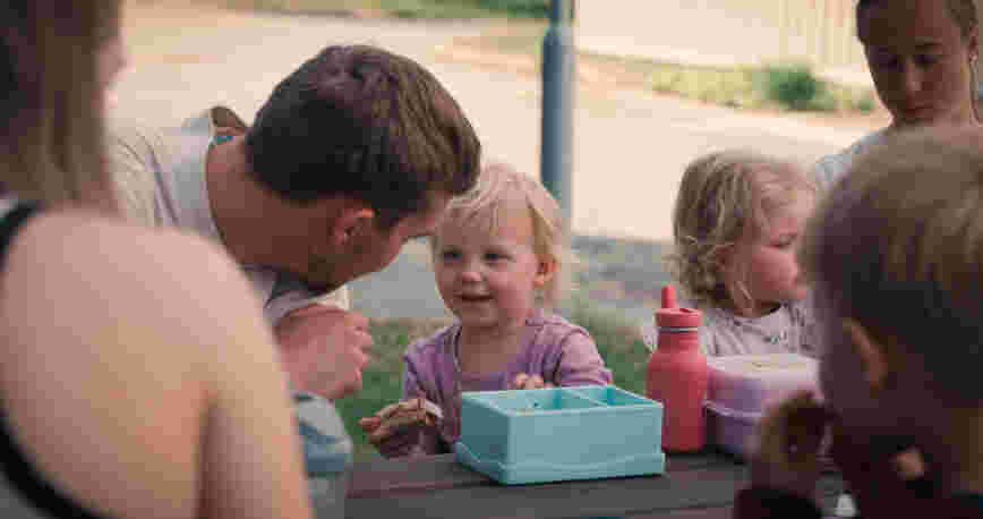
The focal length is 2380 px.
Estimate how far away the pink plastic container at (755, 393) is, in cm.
273.1
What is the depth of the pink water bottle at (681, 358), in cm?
275.1
